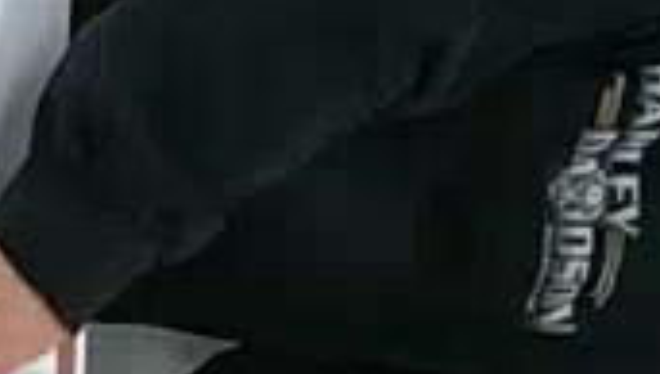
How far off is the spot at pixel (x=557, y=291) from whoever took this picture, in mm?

The spot at pixel (x=557, y=291) sits about 601 mm away.

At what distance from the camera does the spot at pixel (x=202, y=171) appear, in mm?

It's about 448 mm away.

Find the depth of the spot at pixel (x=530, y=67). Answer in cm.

I'd say 57.8 cm.

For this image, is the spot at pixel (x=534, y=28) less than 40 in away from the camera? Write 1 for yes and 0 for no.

1

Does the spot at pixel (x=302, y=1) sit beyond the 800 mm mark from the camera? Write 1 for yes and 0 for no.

0

